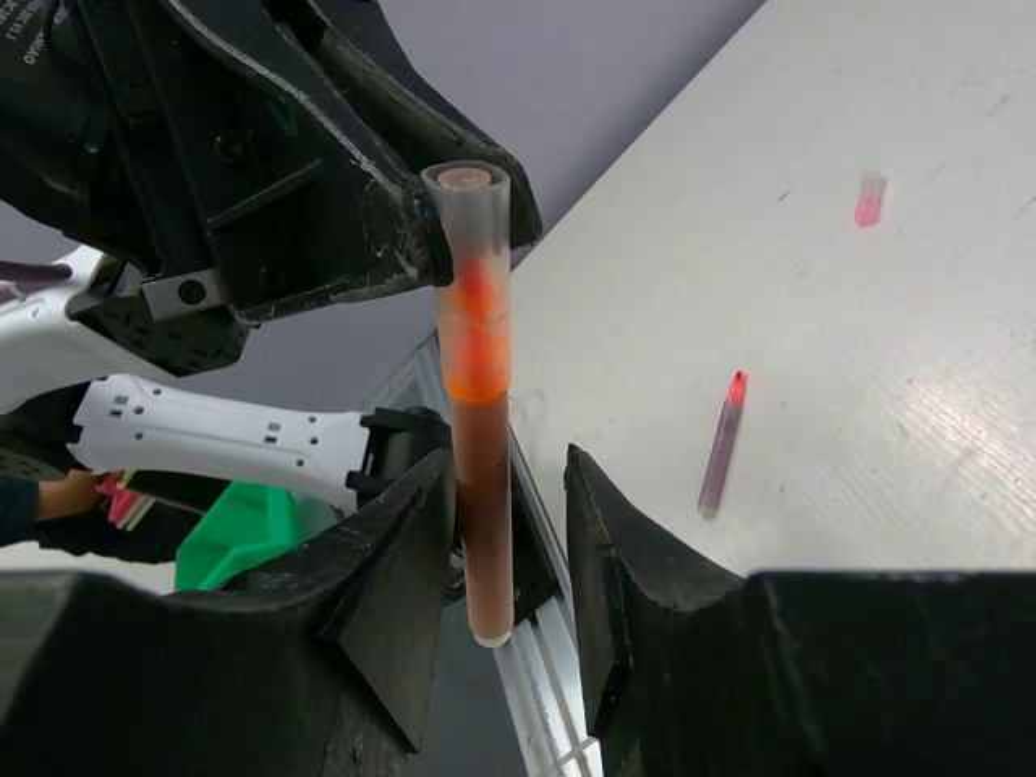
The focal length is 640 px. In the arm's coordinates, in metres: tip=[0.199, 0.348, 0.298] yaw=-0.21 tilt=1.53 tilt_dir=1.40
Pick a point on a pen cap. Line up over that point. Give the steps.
Pen cap: at (470, 190)
Going straight down, the gripper lands at: (903, 674)
Error right in the image: about 0.049 m, ignoring height (the point only appears left of the landing spot because of the viewpoint)
Error up in the image: about 0.001 m
Image right, in the arm's axes = (cos(yaw), sin(yaw)) = (cos(-0.21), sin(-0.21)) = (0.978, -0.208)
Image up, in the arm's axes = (-sin(yaw), cos(yaw)) = (0.208, 0.978)
Move = error right * image right + error up * image up = 0.049 * (0.978, -0.208) + 0.001 * (0.208, 0.978) = (0.048, -0.009) m
Target = tip + move = (0.199, 0.348) + (0.048, -0.009) = (0.247, 0.339) m
Length of the move = sqrt(0.048^2 + (-0.009)^2) = 0.049 m
Lined up already (within 0.02 m)? 0.049 >= 0.02, so no
